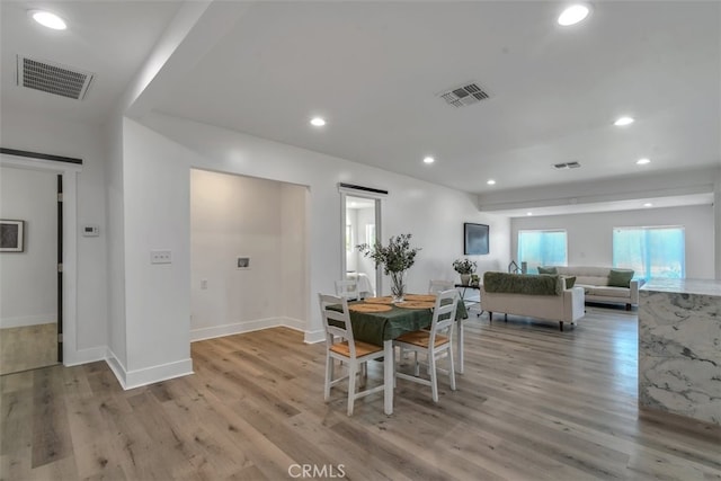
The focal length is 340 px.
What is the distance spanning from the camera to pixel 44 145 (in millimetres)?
3580

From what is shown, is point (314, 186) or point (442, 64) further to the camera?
point (314, 186)

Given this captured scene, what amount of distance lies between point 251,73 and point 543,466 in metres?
3.31

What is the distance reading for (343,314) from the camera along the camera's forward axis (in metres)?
2.72

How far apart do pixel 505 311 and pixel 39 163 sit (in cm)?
652

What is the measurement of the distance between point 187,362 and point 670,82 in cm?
506

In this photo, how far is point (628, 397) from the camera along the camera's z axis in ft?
9.56

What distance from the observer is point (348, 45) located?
2.30 metres

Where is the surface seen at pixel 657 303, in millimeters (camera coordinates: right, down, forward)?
(2318, 493, 2691)

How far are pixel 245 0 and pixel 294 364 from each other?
10.8 feet

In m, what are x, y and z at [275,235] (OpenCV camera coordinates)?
(-1.38, -0.07, 5.59)

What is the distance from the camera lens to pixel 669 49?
2326 millimetres

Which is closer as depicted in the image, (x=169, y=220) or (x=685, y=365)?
(x=685, y=365)

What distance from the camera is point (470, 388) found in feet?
10.3

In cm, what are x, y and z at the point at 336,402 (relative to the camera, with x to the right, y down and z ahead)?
(-20, 134, 285)

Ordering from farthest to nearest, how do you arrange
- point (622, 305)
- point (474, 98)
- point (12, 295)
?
point (622, 305)
point (12, 295)
point (474, 98)

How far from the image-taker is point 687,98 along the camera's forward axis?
312 cm

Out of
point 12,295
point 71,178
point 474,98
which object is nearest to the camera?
point 474,98

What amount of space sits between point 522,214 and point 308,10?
921cm

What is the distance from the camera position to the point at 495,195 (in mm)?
8430

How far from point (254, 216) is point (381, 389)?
139 inches

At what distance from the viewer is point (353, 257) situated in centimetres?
958

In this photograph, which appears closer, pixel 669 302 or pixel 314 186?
pixel 669 302
